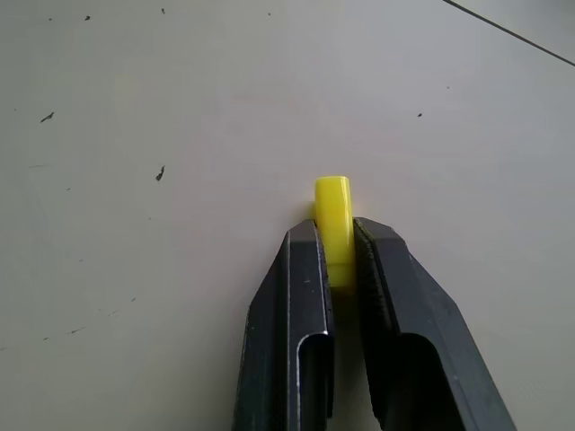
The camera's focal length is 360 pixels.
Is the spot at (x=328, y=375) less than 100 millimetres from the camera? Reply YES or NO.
YES
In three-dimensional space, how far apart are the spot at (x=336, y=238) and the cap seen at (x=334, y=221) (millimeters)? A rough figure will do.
approximately 5 millimetres
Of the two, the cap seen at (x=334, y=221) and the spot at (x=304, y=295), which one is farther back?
the cap seen at (x=334, y=221)
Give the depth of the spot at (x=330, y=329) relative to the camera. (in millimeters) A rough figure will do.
approximately 61 millimetres
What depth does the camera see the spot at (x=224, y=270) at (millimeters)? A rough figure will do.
approximately 101 millimetres
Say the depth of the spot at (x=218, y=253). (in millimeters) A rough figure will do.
approximately 104 millimetres
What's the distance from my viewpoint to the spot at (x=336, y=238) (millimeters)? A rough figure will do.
approximately 93 millimetres
